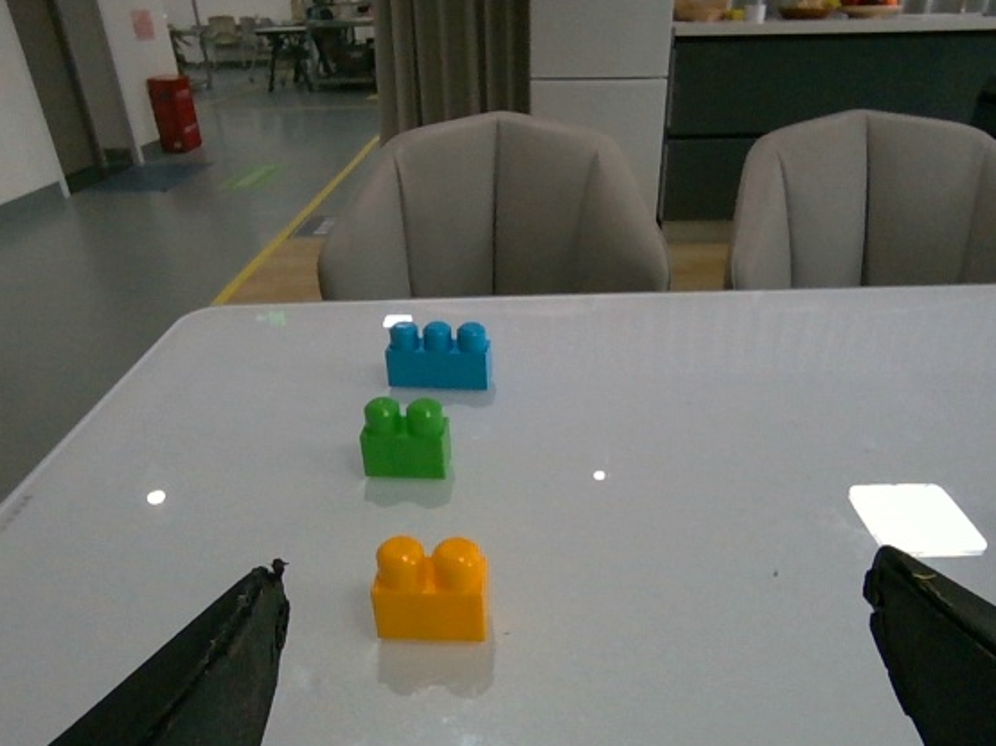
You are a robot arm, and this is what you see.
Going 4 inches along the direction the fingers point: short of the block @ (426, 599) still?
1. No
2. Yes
2.
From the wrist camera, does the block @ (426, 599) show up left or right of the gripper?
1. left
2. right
1.
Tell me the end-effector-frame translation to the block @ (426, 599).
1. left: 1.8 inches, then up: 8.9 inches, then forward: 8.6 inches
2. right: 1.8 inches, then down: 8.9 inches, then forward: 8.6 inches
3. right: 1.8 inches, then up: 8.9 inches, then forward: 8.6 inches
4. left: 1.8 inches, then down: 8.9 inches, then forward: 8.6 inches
4.
